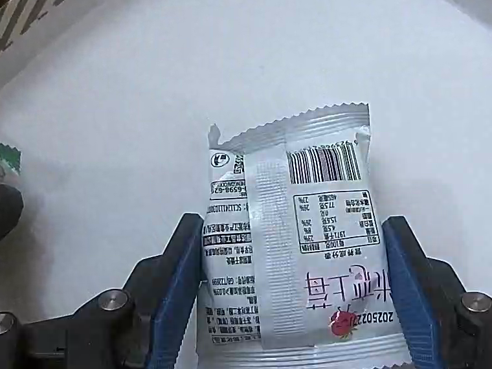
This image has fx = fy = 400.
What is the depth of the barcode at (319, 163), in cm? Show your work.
True span ≈ 2.1 cm
Edges: (288, 167), (357, 159)
Apparent span = √((357 − 288)² + (167 − 159)²) = 69 px
Distance from the camera = focal length × true span / apparent span = 400 × 2.1 / 69 = 12.2 cm
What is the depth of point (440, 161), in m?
0.145
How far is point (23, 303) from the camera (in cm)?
11.4
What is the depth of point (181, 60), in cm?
16.4
